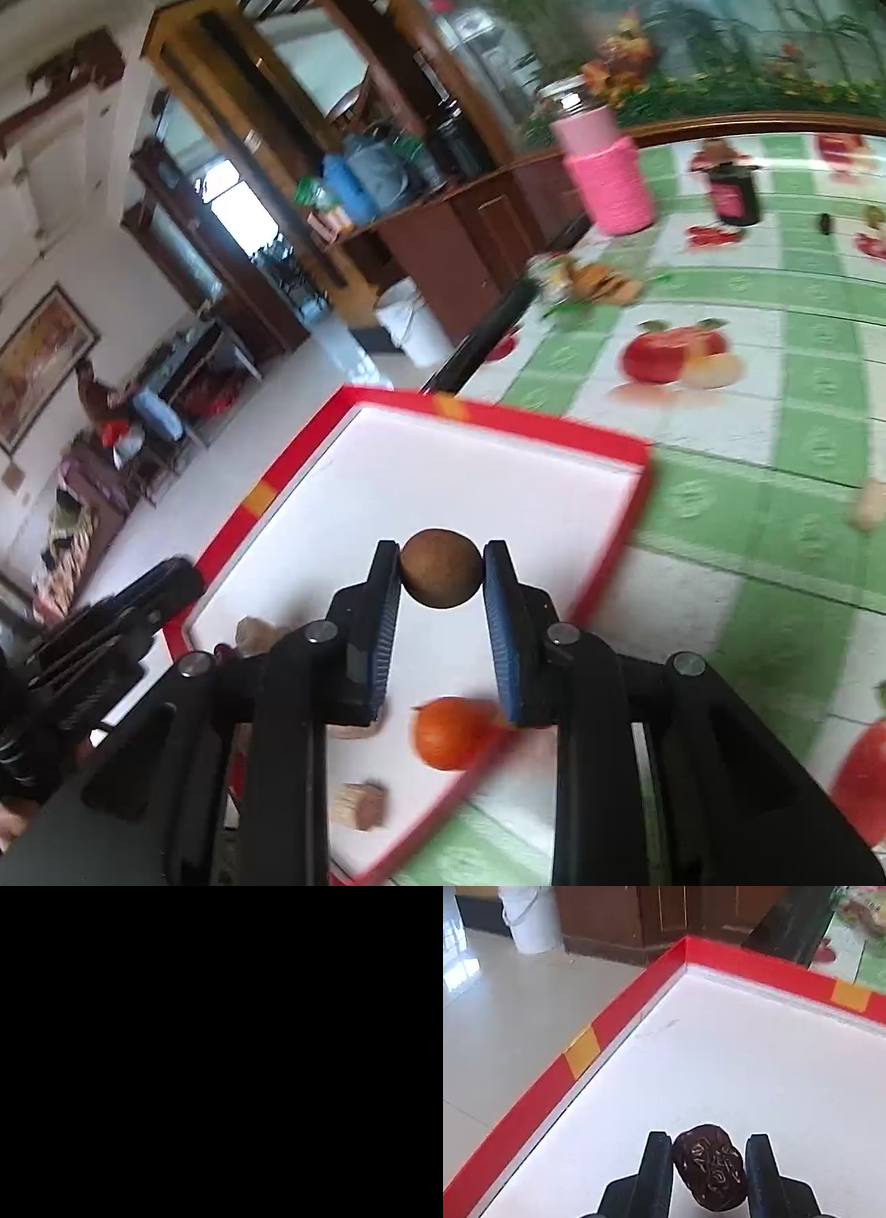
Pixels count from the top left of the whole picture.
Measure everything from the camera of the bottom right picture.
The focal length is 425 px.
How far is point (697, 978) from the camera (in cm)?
30.5
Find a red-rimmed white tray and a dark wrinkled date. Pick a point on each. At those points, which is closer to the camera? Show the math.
Red-rimmed white tray: pixel (851, 997), depth: about 27.1 cm
Dark wrinkled date: pixel (711, 1167), depth: about 11.6 cm
Depths: 11.6 < 27.1
Answer: dark wrinkled date
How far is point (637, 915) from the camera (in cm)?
154.3
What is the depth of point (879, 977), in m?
0.35
